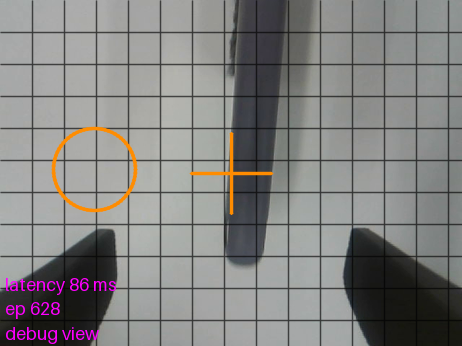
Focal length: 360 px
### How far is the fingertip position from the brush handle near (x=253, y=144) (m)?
About 0.100 meters from the brush handle near (x=253, y=144).

